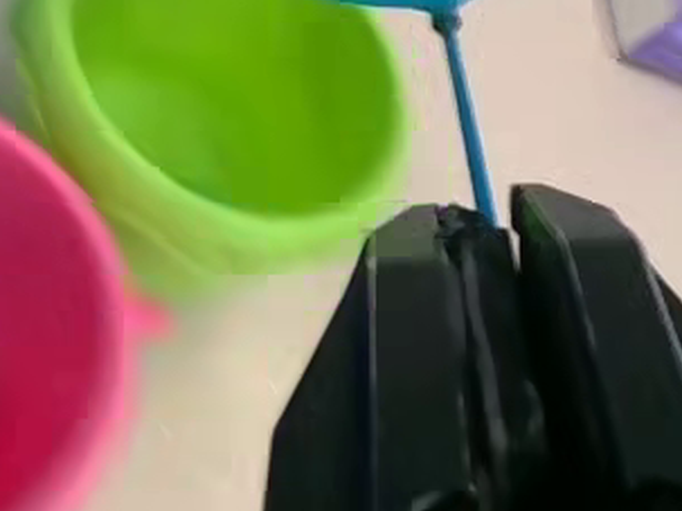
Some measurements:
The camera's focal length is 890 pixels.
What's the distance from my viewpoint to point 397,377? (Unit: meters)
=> Around 0.064 meters.
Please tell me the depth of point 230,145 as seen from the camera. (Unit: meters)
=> I'd say 0.299 meters.
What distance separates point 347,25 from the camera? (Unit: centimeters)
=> 27.3 centimeters from the camera.
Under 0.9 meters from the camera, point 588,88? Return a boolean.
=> true
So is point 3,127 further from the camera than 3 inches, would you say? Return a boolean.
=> true
